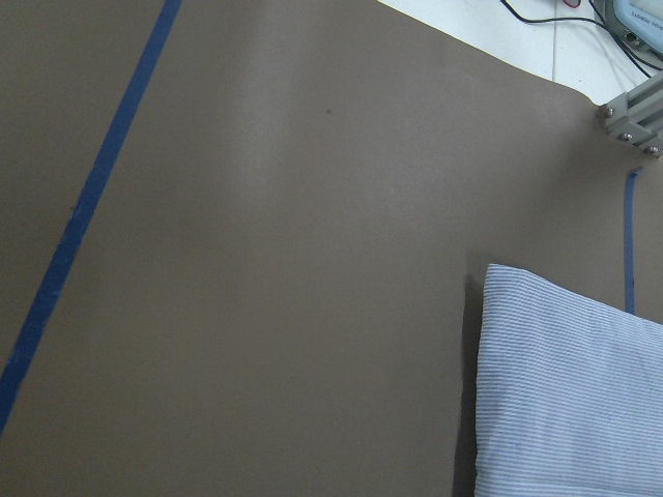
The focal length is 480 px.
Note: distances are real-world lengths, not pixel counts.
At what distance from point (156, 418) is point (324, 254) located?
0.437 feet

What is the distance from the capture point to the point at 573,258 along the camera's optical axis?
14.95 inches

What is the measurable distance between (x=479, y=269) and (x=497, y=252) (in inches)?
0.91

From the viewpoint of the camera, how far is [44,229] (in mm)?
254

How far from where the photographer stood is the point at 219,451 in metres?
0.25

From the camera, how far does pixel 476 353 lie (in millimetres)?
328

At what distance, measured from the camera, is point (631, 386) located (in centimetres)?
36.1

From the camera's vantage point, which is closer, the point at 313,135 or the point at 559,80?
the point at 313,135

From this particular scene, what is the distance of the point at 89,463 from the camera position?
0.23 meters

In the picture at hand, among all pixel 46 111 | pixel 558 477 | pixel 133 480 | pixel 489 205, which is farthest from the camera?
pixel 489 205

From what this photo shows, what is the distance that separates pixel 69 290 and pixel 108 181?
2.53 inches

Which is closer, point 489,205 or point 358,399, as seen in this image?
point 358,399

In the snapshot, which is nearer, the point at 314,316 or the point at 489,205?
the point at 314,316

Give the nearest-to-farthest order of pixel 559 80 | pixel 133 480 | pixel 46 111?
pixel 133 480 < pixel 46 111 < pixel 559 80

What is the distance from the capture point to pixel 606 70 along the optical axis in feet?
2.07

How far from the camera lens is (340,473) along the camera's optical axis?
27.1cm

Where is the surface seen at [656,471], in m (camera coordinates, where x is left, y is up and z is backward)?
(-0.233, -0.159, -0.344)

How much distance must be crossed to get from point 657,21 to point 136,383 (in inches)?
30.71

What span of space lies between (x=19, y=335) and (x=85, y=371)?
36mm

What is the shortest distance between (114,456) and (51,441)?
0.03 metres

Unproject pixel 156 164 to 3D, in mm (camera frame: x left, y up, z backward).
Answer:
(103, 51, -284)

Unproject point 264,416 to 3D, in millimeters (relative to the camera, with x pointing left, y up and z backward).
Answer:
(37, -91, -266)

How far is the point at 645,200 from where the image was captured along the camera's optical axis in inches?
16.80
